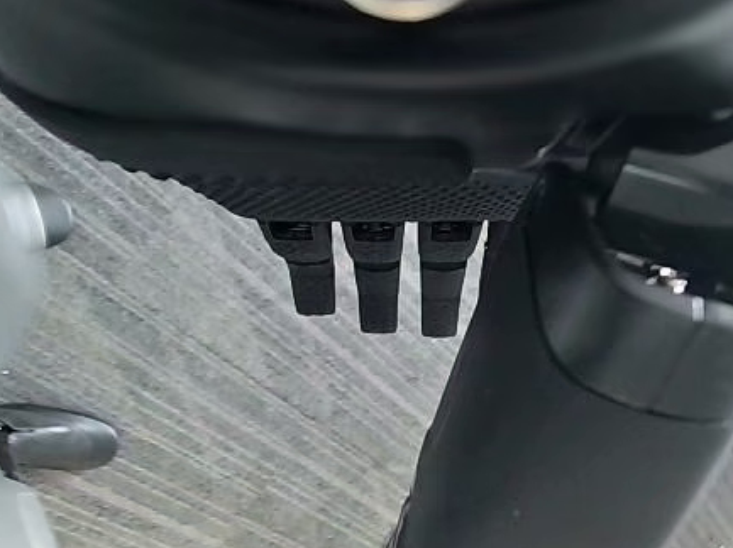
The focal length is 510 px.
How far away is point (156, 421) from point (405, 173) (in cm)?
64.9

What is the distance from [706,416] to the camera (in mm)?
56

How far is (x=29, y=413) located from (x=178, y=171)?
0.611 m

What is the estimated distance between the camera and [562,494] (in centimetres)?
6.6

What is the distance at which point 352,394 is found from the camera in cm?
74.7

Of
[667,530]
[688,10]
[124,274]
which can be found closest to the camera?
[688,10]

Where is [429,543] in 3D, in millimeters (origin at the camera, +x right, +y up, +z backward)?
(10, -45, -81)

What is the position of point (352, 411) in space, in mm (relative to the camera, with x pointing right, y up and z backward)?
(-19, -204, -750)

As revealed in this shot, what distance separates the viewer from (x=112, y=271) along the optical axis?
0.596 metres

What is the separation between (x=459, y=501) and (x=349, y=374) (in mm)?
675

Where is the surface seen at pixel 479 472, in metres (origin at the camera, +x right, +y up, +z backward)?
(0.016, -0.029, -0.071)

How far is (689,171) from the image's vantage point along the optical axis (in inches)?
2.17

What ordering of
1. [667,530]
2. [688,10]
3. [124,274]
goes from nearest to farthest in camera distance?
[688,10]
[667,530]
[124,274]

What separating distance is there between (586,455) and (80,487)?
68.4cm

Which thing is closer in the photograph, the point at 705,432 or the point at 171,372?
the point at 705,432

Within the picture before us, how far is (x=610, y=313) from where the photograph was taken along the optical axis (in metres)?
0.056

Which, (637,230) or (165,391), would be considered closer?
(637,230)

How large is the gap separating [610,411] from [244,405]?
2.178ft

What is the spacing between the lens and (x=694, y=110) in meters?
0.052

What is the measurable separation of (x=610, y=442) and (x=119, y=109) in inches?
2.64

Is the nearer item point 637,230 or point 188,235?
point 637,230

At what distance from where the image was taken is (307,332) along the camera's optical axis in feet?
2.305

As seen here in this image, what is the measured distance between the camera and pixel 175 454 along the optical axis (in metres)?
0.647
